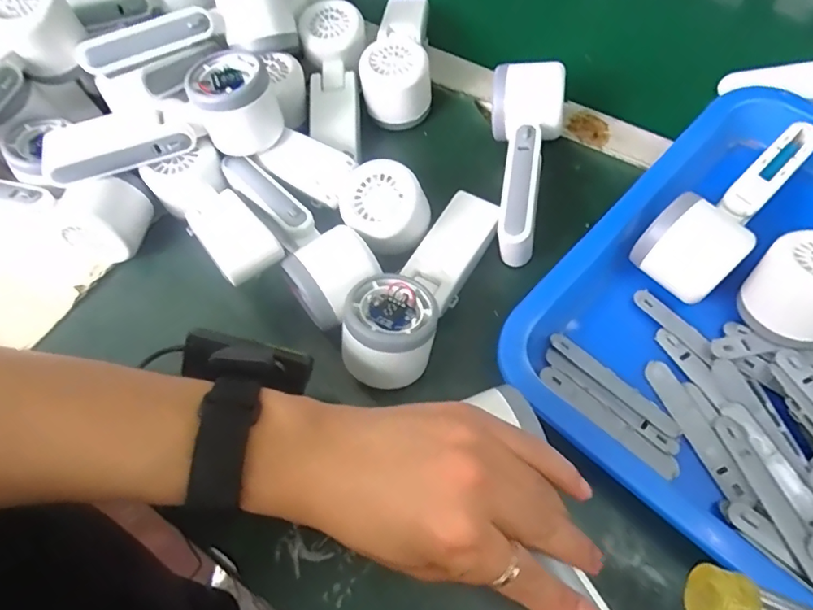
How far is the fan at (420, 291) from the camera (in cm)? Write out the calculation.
Endpoints: (459, 191), (361, 382)
Real span ≈ 14.7 cm
Span in the image = sqrt((459 - 361)^2 + (382 - 191)^2) = 215 px
Focal length ≈ 520 px
Depth = focal length * real span / span in the image = 520 * 14.7 / 215 = 35.6 cm
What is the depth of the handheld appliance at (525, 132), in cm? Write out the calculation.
Endpoints: (530, 62), (517, 267)
Real span ≈ 15.4 cm
Span in the image = sqrt((530 - 517)^2 + (267 - 62)^2) = 205 px
Depth = focal length * real span / span in the image = 520 * 15.4 / 205 = 39.1 cm
